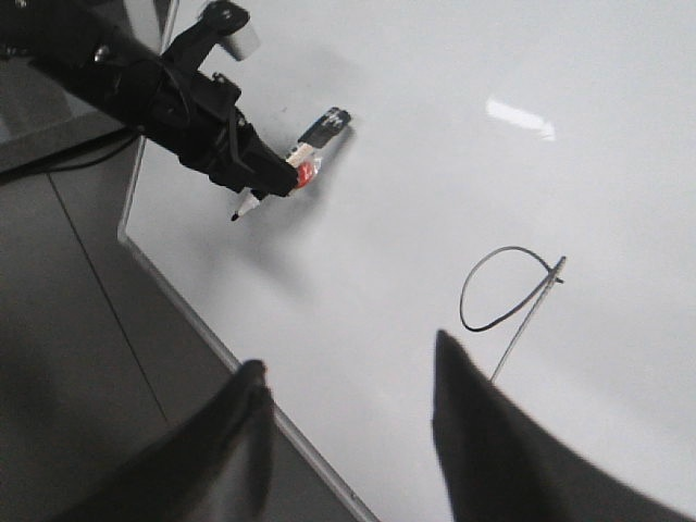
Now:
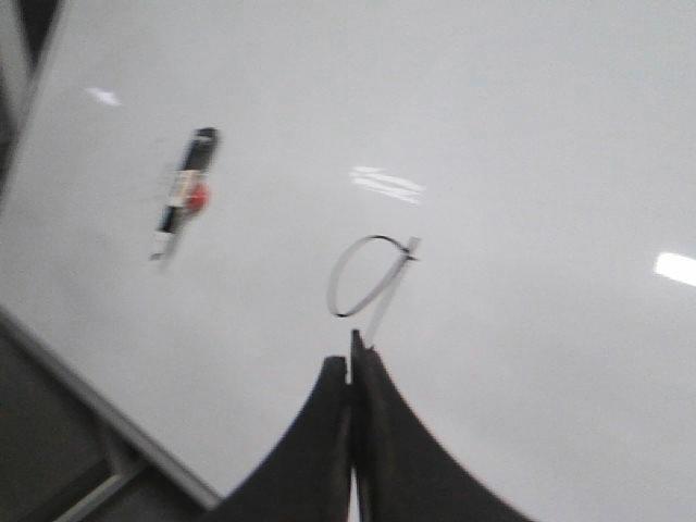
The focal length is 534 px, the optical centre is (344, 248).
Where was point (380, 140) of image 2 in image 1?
[530, 136]
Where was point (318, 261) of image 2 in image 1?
[445, 264]
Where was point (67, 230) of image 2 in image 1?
[197, 193]
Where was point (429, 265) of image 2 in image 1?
[579, 292]
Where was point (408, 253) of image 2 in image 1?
[551, 273]
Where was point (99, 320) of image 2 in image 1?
[225, 285]
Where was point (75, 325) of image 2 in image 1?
[204, 286]
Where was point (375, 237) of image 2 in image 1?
[515, 249]
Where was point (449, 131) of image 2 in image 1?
[623, 132]
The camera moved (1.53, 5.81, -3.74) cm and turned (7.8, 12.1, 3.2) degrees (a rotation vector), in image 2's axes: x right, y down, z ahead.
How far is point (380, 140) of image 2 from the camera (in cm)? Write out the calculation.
Match in image 1: (530, 136)
Lens distortion: small
Corrected for the turn = (530, 136) rotated by (-7.8, -12.1, -3.2) degrees = (404, 207)
Shift in y = 207 − 140 = 67 px
Pixels from centre = 207 − 248 = -41 px
Depth = (focal length × move down − pixels from centre × move ahead) / shift = (534 × 5.81 − (-41) × (-3.74)) / 67 = (3102.54 − 153.34) / 67 = 2949.2 / 67 = 44.0 cm
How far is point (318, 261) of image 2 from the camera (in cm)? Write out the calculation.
Match in image 1: (445, 264)
Lens distortion: small
Corrected for the turn = (445, 264) rotated by (-7.8, -12.1, -3.2) degrees = (334, 334)
Shift in y = 334 − 261 = 73 px
Pixels from centre = 334 − 248 = 86 px
Depth = (focal length × move down − pixels from centre × move ahead) / shift = (534 × 5.81 − 86 × (-3.74)) / 73 = (3102.54 − (-321.64)) / 73 = 3424.18 / 73 = 46.9 cm
